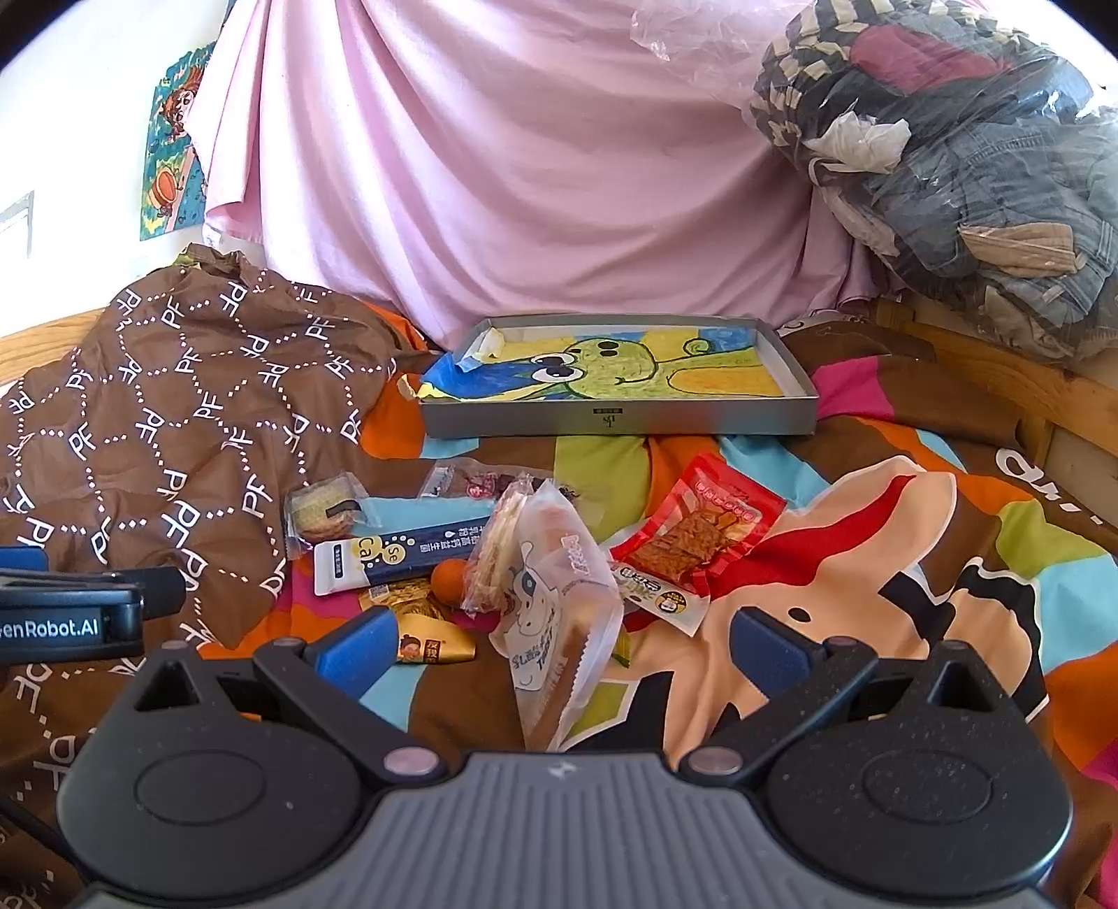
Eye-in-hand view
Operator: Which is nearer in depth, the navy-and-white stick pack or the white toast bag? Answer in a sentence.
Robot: The white toast bag is in front.
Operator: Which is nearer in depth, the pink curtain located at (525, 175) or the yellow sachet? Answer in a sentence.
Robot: The yellow sachet is in front.
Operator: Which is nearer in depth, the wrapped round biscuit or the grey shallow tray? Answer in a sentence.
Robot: The wrapped round biscuit is in front.
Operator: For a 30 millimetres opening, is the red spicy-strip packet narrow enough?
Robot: no
